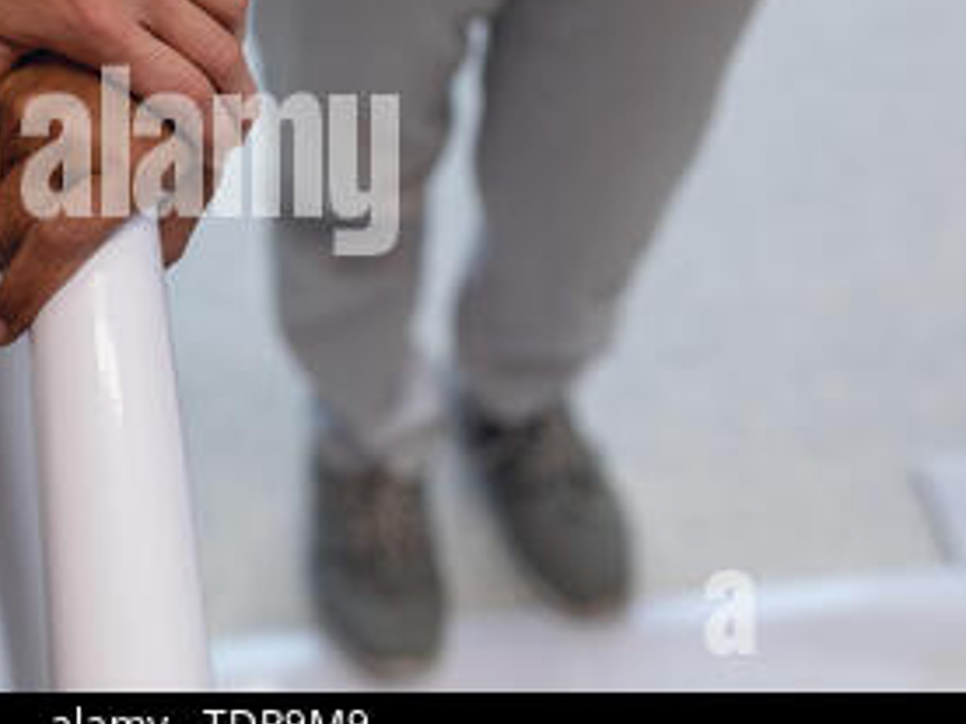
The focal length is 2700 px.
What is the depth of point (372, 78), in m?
2.27
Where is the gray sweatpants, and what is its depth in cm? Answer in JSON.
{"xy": [544, 120], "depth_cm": 238.3}
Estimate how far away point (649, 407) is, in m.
3.14
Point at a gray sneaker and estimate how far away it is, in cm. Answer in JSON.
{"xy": [376, 568], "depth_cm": 292.9}
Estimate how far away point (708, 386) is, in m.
3.15
